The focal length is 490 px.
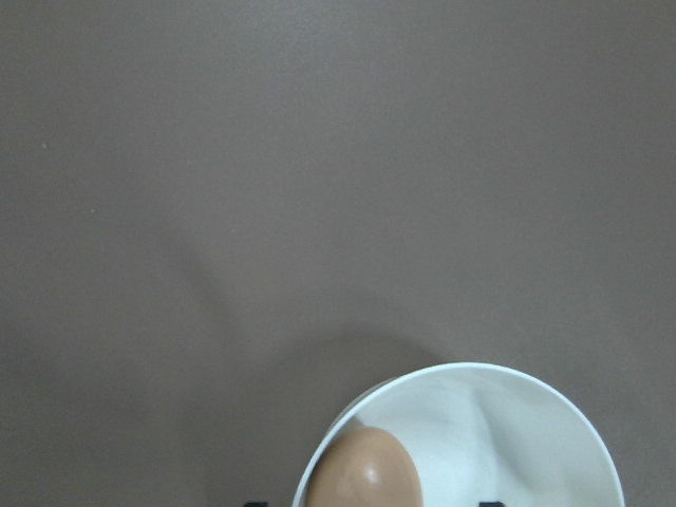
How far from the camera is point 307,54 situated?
0.708 ft

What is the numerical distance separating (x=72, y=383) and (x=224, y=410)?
6.0 centimetres

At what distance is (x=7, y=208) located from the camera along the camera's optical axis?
19.4 centimetres

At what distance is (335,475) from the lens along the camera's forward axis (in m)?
0.174

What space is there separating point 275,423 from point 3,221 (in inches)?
5.32

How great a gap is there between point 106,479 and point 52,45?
0.578ft

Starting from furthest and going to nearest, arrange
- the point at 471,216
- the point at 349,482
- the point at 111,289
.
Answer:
the point at 471,216, the point at 111,289, the point at 349,482

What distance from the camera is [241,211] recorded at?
0.207 meters

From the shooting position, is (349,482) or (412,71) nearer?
(349,482)

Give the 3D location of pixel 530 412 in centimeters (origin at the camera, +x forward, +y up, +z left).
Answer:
(19.0, -6.0, -7.4)

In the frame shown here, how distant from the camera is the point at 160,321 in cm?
20.0

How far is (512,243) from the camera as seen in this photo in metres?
0.224

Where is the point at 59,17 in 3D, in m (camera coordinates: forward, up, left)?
(0.201, 0.099, 0.115)

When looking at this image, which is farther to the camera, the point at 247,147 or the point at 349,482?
the point at 247,147

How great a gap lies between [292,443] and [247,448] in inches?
0.72

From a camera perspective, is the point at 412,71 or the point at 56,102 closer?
the point at 56,102

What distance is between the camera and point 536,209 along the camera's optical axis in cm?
22.7

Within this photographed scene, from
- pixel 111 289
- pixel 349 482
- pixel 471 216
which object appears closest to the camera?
pixel 349 482

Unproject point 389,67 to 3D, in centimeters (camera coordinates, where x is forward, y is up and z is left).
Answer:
(22.1, 8.5, -2.3)

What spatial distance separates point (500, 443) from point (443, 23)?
0.189 metres

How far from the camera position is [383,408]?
20.4 centimetres

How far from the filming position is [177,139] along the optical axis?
0.674ft

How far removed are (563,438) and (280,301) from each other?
4.80 inches
